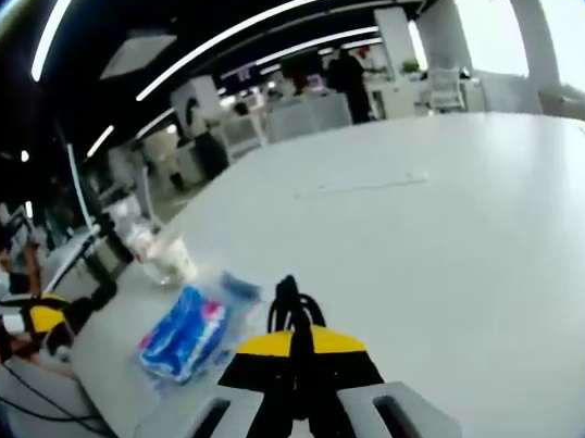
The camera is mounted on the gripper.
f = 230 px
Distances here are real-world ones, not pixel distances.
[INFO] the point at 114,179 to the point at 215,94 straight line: 262.7 cm
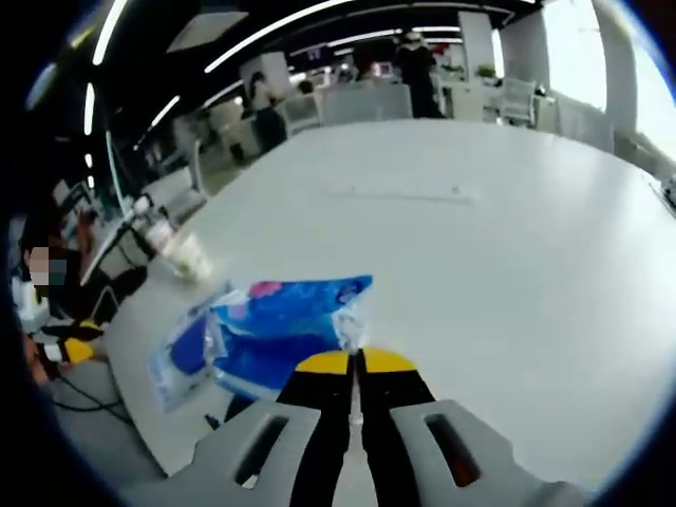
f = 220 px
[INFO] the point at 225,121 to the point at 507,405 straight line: 487.1 cm
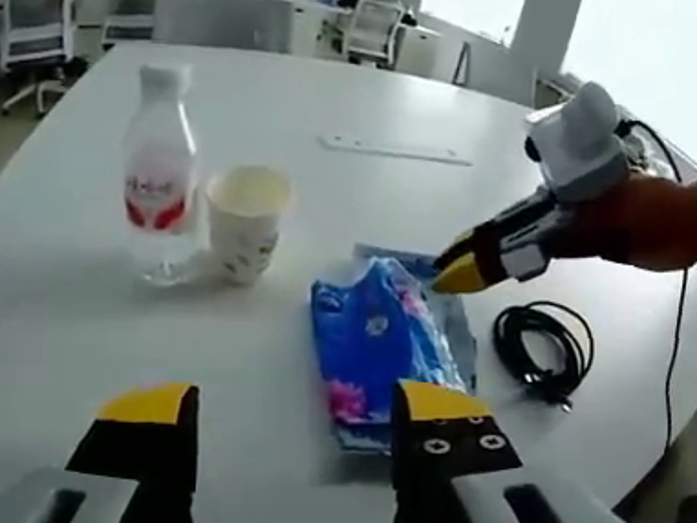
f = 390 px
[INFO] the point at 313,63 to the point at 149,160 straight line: 86.2 cm
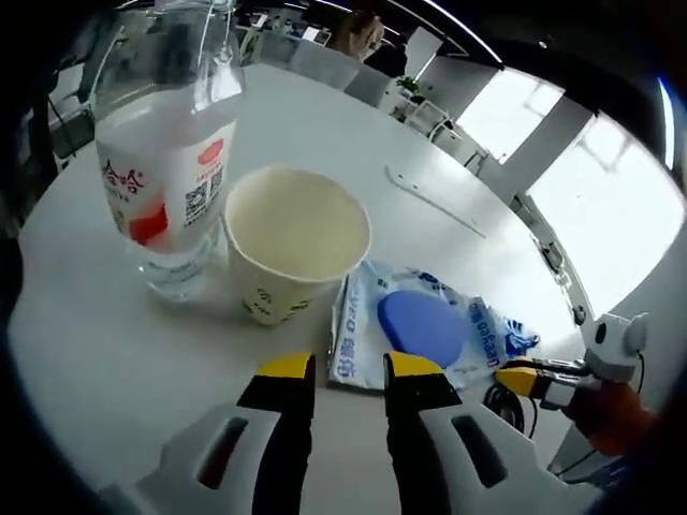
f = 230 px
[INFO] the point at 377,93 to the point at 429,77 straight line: 579.2 cm
